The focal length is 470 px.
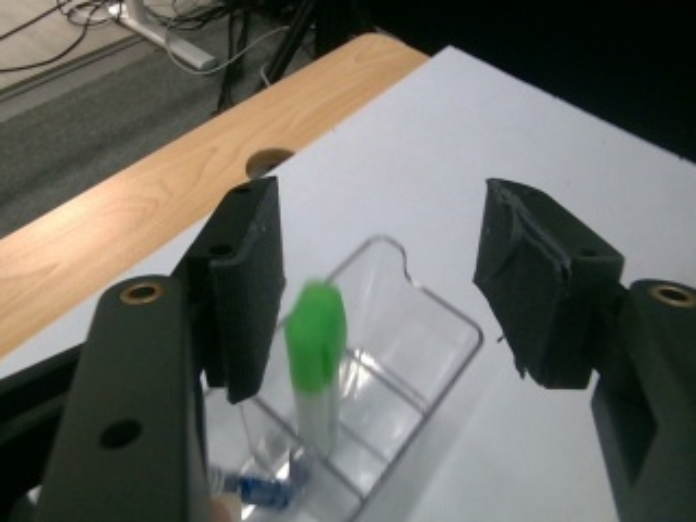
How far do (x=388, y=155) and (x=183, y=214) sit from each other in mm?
167

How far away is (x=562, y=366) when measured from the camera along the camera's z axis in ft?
0.300

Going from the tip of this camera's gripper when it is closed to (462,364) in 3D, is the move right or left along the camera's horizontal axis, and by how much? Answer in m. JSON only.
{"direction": "right", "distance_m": 0.040}

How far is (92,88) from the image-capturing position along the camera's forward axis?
139.6 cm

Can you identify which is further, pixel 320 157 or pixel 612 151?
pixel 612 151

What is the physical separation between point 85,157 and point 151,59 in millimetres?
478

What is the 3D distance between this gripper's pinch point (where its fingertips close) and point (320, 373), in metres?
0.075

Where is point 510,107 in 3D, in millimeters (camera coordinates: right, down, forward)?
(153, -145, 445)

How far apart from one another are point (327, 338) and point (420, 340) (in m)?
0.087

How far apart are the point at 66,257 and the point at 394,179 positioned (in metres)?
0.242

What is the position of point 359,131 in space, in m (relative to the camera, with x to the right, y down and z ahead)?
(0.010, -0.110, 0.401)

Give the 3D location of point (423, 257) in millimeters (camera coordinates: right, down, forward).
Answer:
(52, -2, 325)

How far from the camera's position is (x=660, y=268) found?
0.341 m

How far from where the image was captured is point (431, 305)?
20.5cm

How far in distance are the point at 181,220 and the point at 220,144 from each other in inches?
3.52

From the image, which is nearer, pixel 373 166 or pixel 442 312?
pixel 442 312

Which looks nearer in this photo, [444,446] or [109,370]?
[109,370]

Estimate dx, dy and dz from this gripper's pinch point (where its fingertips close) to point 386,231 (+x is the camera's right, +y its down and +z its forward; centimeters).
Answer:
(2.2, -1.6, 22.8)

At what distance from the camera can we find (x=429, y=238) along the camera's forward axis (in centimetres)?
33.7

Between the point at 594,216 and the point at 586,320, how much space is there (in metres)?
0.321

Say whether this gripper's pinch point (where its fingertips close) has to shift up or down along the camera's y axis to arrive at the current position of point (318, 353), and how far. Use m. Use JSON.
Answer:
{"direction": "down", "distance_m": 0.035}

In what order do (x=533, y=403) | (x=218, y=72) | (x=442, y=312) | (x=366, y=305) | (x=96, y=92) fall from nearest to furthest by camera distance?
(x=442, y=312)
(x=366, y=305)
(x=533, y=403)
(x=96, y=92)
(x=218, y=72)

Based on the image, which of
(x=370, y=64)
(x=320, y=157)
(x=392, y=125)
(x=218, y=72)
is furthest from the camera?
(x=218, y=72)

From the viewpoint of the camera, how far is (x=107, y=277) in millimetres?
315

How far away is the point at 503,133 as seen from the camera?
0.419 m

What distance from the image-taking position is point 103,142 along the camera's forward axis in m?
1.263

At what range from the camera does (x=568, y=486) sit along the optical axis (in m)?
0.243
